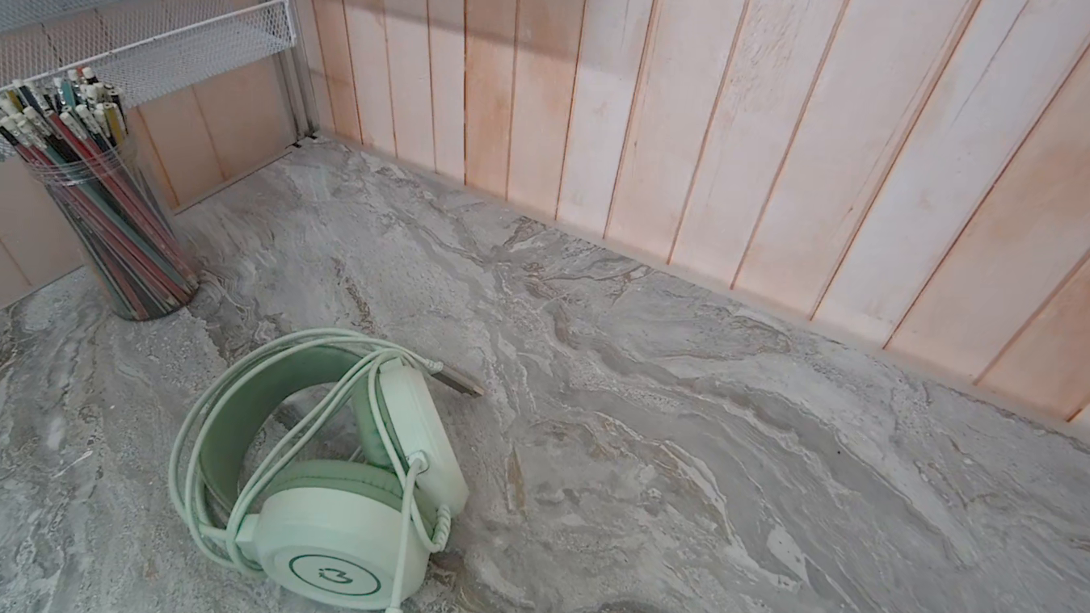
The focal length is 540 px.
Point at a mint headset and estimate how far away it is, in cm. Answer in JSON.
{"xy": [323, 524], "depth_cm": 27.5}
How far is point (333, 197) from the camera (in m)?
0.660
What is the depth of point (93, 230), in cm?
46.0
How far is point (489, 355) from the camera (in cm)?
48.2
